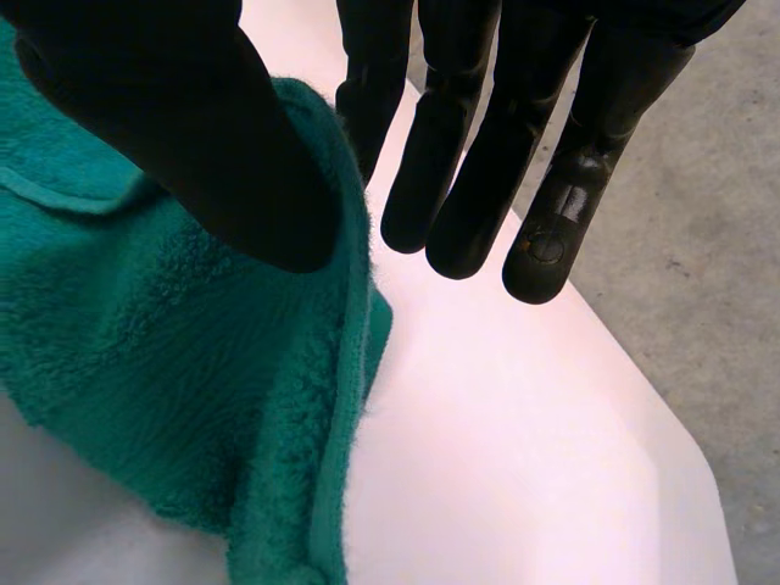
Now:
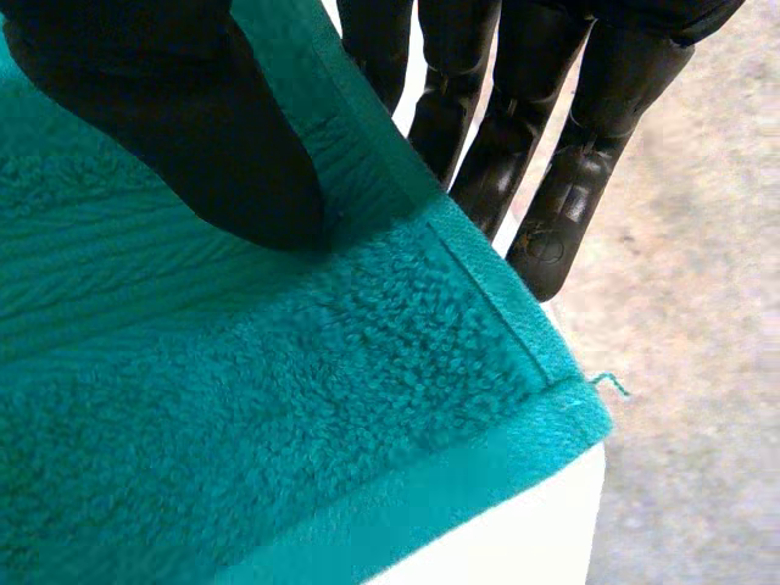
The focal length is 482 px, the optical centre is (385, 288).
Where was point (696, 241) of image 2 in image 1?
[740, 252]
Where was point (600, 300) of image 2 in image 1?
[663, 324]
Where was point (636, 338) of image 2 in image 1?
[709, 351]
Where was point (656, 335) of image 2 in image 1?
[728, 345]
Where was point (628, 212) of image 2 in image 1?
[668, 240]
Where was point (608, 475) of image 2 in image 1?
[719, 486]
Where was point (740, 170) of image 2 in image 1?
[762, 182]
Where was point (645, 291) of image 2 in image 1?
[706, 307]
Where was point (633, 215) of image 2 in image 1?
[674, 241]
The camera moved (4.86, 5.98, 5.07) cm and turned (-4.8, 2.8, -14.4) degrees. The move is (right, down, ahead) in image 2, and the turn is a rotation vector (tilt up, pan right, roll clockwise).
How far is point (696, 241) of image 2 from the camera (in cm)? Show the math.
Match in image 1: (740, 252)
Lens distortion: small
Corrected for the turn = (740, 252) rotated by (4.8, -2.8, 14.4) degrees = (709, 298)
Disparity in y = 298 - 241 = 57 px
Pixels from centre = 298 - 288 = 10 px
Depth = (focal length * move down - pixels from centre * move ahead) / disparity = (482 * 5.98 - 10 * 5.07) / 57 = (2882.36 - 50.7) / 57 = 2831.66 / 57 = 49.7 cm
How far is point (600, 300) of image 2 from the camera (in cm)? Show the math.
Match in image 1: (663, 324)
Lens distortion: small
Corrected for the turn = (663, 324) rotated by (4.8, -2.8, 14.4) degrees = (619, 346)
Disparity in y = 346 - 300 = 46 px
Pixels from centre = 346 - 288 = 58 px
Depth = (focal length * move down - pixels from centre * move ahead) / disparity = (482 * 5.98 - 58 * 5.07) / 46 = (2882.36 - 294.06) / 46 = 2588.3 / 46 = 56.3 cm
